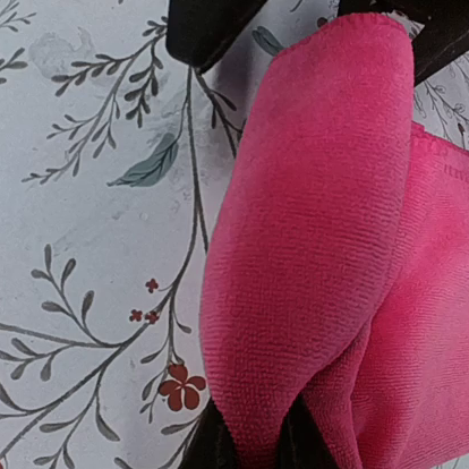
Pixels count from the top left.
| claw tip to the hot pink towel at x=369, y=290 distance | 4 centimeters |
